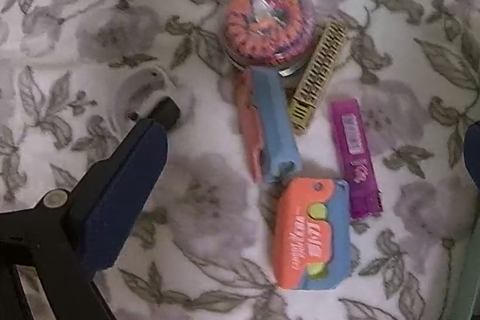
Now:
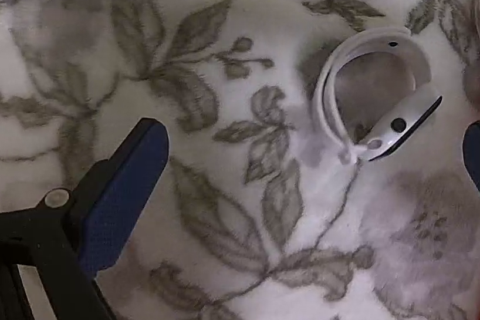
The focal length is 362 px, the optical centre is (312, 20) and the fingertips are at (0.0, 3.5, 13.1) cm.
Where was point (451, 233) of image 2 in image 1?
[223, 198]
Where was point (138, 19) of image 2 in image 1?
[31, 94]
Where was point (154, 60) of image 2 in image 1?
[41, 114]
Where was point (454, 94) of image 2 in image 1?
[211, 97]
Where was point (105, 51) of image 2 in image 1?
[19, 115]
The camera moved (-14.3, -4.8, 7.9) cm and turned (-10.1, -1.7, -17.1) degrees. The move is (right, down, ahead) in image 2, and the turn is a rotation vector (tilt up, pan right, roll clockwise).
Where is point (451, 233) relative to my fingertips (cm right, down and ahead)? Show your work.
In image 1: (223, 198)
Lens distortion: too large to triangulate
Estimated depth ~ 14.4 cm
Right of the camera ~ 6.7 cm
Down from the camera ~ 10.3 cm
Offset = (right, down, depth) - fingertips = (6.7, 10.3, 14.4) - (0.0, 3.5, 13.1) = (6.7, 6.8, 1.3) cm
Between the fingers? no
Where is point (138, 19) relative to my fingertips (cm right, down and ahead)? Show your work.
In image 1: (31, 94)
Lens distortion: too large to triangulate
Estimated depth ~ 15.5 cm
Right of the camera ~ -8.1 cm
Down from the camera ~ -0.1 cm
Offset = (right, down, depth) - fingertips = (-8.1, -0.1, 15.5) - (0.0, 3.5, 13.1) = (-8.1, -3.6, 2.4) cm
Between the fingers? no
